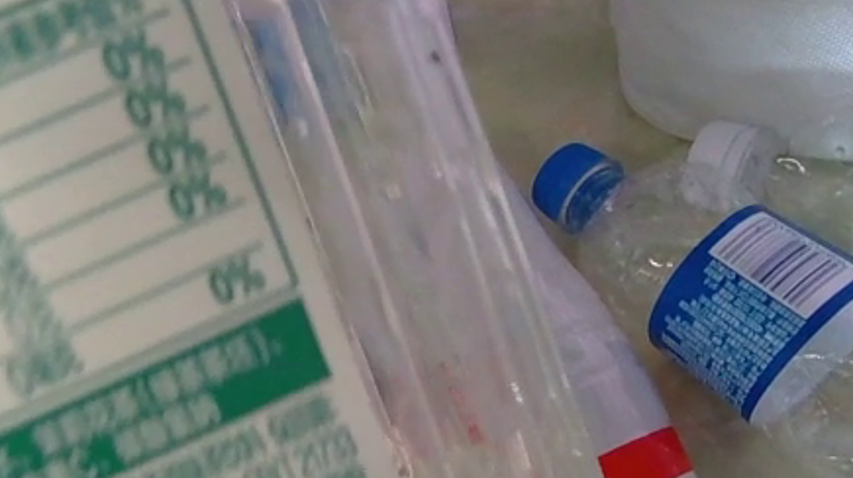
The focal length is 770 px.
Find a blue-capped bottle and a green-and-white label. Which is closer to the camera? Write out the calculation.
Blue-capped bottle: pixel (752, 300), depth: about 21.7 cm
Green-and-white label: pixel (85, 320), depth: about 4.8 cm
Compare the depths: 4.8 < 21.7
Closer: green-and-white label
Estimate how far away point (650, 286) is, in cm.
24.2
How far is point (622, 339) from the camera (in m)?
0.244
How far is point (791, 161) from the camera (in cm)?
27.4
